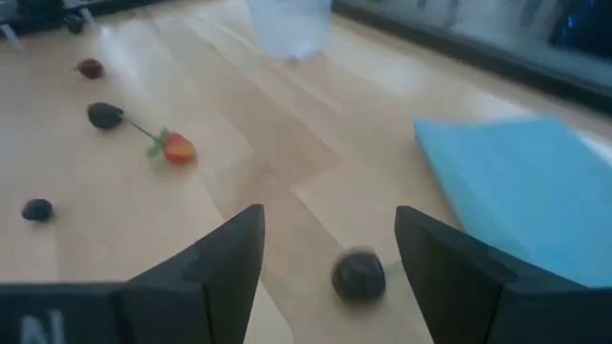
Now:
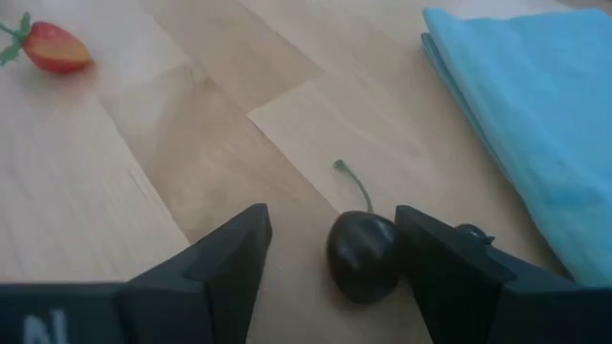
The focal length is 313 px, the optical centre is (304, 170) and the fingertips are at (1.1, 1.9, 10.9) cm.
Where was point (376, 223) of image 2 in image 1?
[371, 260]
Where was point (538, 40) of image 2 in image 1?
[499, 140]
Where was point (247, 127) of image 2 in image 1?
[291, 198]
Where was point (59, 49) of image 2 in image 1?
[180, 149]
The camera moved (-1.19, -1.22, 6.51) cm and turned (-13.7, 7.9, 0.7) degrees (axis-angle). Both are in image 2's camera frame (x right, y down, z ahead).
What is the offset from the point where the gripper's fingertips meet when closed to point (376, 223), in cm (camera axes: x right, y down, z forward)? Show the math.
Same point in image 1: (371, 260)
Lens distortion: small
Corrected for the turn = (371, 260) rotated by (13.7, -7.9, -0.7) degrees = (326, 181)
Disparity in x = 326 - 376 = -50 px
Pixels from centre = 326 - 304 = 22 px
Depth = (focal length · move right - pixels from centre · move ahead) / disparity = (313 · (-1.19) - 22 · 6.51) / (-50) = (-372.47 - 143.22) / (-50) = -515.69 / (-50) = 10.3 cm
Right of the camera = (x - centre x) · depth / focal length = (376 - 304) · 10.3 / 313 = 2.4 cm
Down from the camera = (y - centre y) · depth / focal length = (223 - 170) · 10.3 / 313 = 1.7 cm
Offset = (right, down, depth) - fingertips = (2.4, 1.7, 10.3) - (1.1, 1.9, 10.9) = (1.3, -0.2, -0.6) cm
If I closed now, would that point be between the fingertips? yes
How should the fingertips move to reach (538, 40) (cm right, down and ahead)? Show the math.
Same point in image 1: (499, 140)
Lens distortion: small
Corrected for the turn = (499, 140) rotated by (13.7, -7.9, -0.7) degrees = (451, 64)
Disparity in x = 451 - 538 = -87 px
Pixels from centre = 451 - 304 = 147 px
Depth = (focal length · move right - pixels from centre · move ahead) / disparity = (313 · (-1.19) - 147 · 6.51) / (-87) = (-372.47 - 956.97) / (-87) = -1329.44 / (-87) = 15.3 cm
Right of the camera ≈ 11.6 cm
Down from the camera ≈ -6.4 cm
Offset = (right, down, depth) - fingertips = (11.6, -6.4, 15.3) - (1.1, 1.9, 10.9) = (10.5, -8.3, 4.4) cm
If I closed now, would that point be between the fingertips? no
